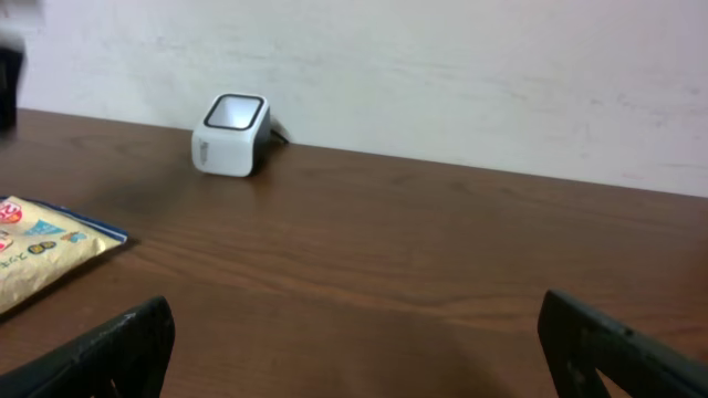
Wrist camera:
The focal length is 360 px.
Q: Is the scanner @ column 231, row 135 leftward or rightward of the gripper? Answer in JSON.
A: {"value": "left"}
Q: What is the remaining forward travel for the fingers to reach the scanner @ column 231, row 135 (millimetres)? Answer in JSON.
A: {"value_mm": 380}
